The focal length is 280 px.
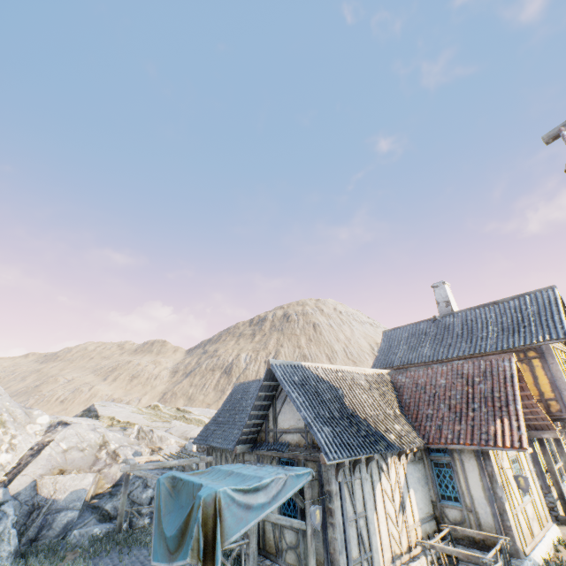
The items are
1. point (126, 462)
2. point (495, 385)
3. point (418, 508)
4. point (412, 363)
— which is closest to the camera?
point (418, 508)

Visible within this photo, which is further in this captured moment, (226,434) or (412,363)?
(412,363)

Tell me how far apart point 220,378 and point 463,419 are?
2938 inches

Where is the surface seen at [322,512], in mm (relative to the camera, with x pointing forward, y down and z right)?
(7945, 6443, 1105)

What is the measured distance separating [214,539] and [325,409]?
4.67 m

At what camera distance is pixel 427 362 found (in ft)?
53.4

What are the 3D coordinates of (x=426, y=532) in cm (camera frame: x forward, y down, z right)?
(962, 850, 489)

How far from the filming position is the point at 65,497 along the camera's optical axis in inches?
547

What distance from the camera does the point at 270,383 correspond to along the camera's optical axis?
35.2 feet

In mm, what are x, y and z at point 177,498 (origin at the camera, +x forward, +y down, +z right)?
(7582, 5769, -2831)

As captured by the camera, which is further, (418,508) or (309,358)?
(309,358)

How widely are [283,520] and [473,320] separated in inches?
590

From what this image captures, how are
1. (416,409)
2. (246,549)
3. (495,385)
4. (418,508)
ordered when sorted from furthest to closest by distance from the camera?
(416,409) → (495,385) → (418,508) → (246,549)

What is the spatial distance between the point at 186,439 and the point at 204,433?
1043cm

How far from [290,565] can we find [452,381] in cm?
883

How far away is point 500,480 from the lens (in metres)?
9.29

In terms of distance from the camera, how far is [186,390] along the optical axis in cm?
7619

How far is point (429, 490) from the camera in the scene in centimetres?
1049

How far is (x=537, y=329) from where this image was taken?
13.5m

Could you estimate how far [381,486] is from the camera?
902 centimetres

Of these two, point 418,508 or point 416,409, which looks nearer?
point 418,508

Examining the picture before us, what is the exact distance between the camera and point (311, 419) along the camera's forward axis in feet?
28.5

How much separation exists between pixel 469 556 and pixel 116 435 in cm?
2021
